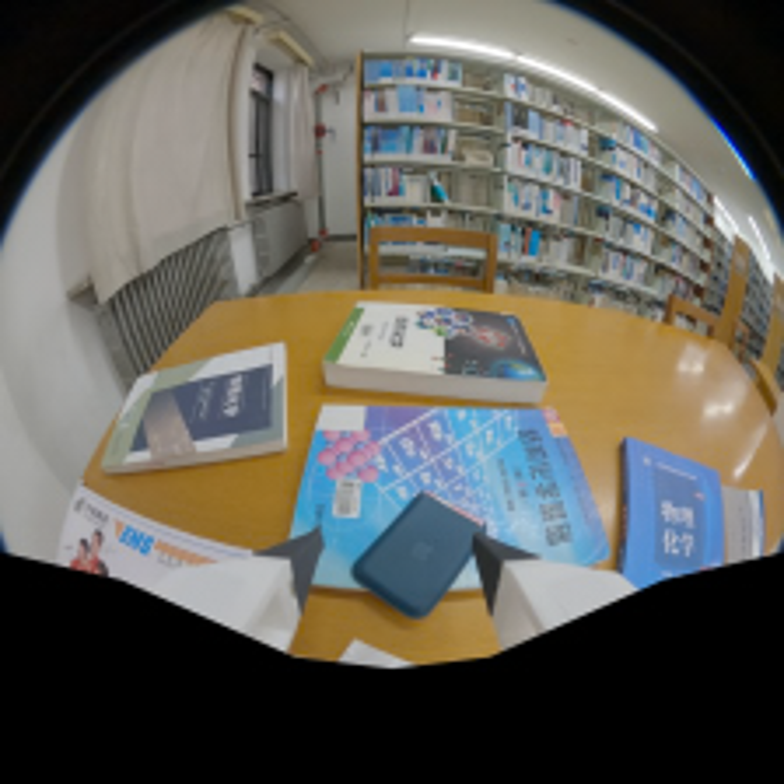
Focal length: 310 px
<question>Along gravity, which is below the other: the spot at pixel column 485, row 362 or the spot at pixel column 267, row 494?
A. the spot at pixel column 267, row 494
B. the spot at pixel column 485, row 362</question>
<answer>A</answer>
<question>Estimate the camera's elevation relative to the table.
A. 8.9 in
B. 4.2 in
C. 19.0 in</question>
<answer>A</answer>
